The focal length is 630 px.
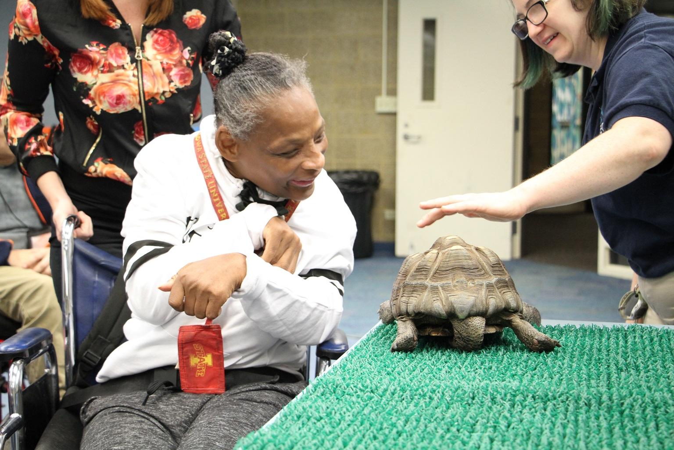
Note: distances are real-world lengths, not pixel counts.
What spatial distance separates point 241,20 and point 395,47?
5.83 ft

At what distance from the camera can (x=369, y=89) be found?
725cm

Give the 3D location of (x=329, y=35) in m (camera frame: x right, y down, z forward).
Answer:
(-0.09, -2.16, 7.22)

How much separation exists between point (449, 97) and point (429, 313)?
18.4ft

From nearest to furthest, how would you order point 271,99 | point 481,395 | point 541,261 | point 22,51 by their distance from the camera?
1. point 481,395
2. point 271,99
3. point 22,51
4. point 541,261

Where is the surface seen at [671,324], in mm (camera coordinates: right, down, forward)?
(893, 264, 1694)

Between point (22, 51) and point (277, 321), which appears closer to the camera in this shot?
point (277, 321)

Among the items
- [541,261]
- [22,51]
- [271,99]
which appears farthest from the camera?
[541,261]

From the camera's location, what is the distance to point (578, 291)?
544cm

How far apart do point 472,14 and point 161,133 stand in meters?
5.30

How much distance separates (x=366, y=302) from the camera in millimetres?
5047

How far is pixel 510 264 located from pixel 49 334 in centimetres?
566

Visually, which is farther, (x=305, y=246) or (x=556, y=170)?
(x=305, y=246)

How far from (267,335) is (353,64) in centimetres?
609

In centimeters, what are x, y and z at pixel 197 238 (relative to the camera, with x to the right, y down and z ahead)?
(-33, 3, 148)

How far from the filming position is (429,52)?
6816 millimetres

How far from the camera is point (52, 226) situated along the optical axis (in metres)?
1.92

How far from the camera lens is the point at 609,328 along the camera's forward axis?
1.61 meters

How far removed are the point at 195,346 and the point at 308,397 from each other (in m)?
0.36

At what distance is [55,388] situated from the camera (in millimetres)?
1710

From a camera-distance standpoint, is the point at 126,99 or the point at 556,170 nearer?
the point at 556,170

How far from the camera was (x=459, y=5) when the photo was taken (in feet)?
21.3

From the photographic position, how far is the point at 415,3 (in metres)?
6.61
